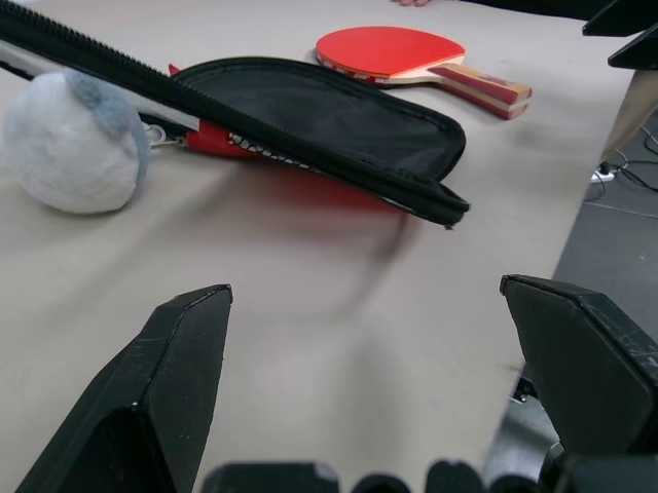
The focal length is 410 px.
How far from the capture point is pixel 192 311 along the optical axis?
0.259ft

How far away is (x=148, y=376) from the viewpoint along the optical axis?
6.1 centimetres

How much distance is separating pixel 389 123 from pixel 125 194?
17.7cm

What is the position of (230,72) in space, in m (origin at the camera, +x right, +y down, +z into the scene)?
(-0.079, -0.142, 0.317)

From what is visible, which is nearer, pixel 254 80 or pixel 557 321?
pixel 557 321

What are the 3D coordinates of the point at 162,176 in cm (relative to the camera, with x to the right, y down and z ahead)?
(-9.7, -4.4, 23.4)

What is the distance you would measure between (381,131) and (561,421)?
228mm

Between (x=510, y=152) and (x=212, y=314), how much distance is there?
10.44 inches

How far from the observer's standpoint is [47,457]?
5.3 cm

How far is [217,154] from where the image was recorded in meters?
0.253

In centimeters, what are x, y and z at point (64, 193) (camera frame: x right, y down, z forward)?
(-12.7, -2.8, 19.1)

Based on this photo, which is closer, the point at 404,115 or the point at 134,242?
the point at 134,242

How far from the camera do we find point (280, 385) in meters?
0.146

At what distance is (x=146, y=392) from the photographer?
5.9cm

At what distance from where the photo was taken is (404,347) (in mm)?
164

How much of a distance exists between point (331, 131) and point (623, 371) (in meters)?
0.245

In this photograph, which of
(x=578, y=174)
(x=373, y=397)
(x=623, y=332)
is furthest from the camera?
(x=578, y=174)

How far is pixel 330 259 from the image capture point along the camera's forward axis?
199mm

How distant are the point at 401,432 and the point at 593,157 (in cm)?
25.8

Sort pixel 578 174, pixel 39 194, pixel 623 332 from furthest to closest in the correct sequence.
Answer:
pixel 578 174 > pixel 39 194 > pixel 623 332

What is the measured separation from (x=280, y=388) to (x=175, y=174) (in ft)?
0.496

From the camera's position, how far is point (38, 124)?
175 millimetres

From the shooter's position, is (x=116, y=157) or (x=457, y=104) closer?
(x=116, y=157)
